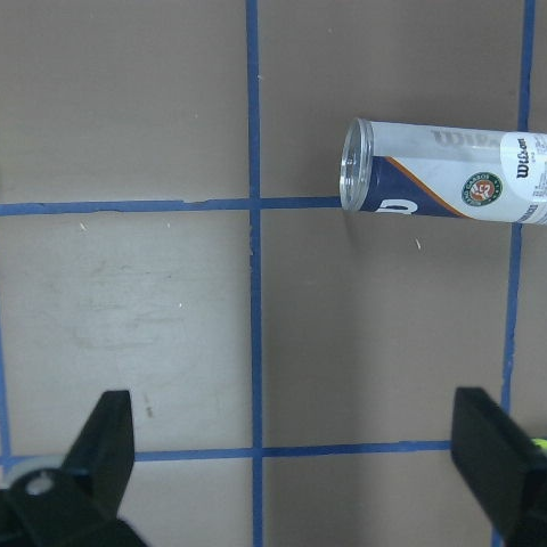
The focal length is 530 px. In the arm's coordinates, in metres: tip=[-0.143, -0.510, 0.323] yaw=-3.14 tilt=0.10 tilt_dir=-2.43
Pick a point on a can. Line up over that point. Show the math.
Can: pixel (399, 168)
Going straight down, the gripper lands at: (246, 264)
Offset right in the image ~ 0.114 m
Offset up in the image ~ 0.081 m
Image right, in the arm's axes = (cos(yaw), sin(yaw)) = (cos(-3.14), sin(-3.14)) = (-1.000, -0.002)
Image up, in the arm's axes = (-sin(yaw), cos(yaw)) = (0.002, -1.000)
Move = offset right * image right + offset up * image up = 0.114 * (-1.000, -0.002) + 0.081 * (0.002, -1.000) = (-0.114, -0.081) m
New position = tip + move = (-0.143, -0.510) + (-0.114, -0.081) = (-0.257, -0.591) m
Length of the move = sqrt((-0.114)**2 + (-0.081)**2) = 0.140 m
Already lined up (within 0.02 m)? 0.140 >= 0.02, so no
